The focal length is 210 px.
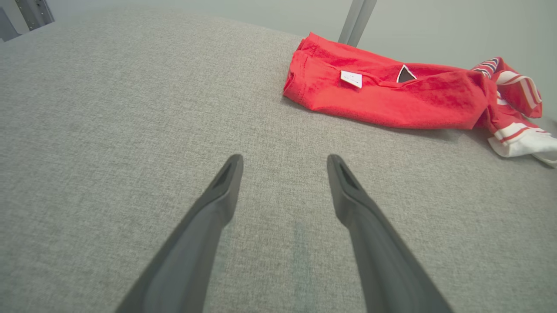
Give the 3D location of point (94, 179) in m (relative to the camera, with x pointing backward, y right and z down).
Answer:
(-0.132, -0.118, 0.019)

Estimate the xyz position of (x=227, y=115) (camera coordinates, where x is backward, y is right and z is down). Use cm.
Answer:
(-18.7, -4.5, -3.1)

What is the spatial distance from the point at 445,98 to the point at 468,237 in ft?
0.463

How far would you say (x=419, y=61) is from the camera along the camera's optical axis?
71.1 centimetres

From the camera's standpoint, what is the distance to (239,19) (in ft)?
2.166

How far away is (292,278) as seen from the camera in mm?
122

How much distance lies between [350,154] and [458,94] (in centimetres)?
14.1

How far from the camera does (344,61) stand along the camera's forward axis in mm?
282

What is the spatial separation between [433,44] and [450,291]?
80.0 cm

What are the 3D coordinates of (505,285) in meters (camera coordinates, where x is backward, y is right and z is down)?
(-0.138, 0.163, 0.098)

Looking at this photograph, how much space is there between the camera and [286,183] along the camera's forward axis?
15.6cm

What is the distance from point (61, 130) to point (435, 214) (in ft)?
0.955

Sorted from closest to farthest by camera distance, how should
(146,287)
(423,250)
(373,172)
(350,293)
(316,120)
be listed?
(146,287)
(350,293)
(423,250)
(373,172)
(316,120)

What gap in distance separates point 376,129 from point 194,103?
176 mm

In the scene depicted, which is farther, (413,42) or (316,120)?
(413,42)

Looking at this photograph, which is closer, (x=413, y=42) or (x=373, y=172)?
(x=373, y=172)

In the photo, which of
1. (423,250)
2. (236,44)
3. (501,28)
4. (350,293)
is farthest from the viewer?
(501,28)

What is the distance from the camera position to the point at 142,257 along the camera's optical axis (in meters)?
0.114

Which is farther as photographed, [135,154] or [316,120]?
[316,120]

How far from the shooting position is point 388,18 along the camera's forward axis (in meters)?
0.634

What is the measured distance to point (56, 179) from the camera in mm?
127

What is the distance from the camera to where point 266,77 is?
0.238 meters

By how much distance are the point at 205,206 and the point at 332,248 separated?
96 mm
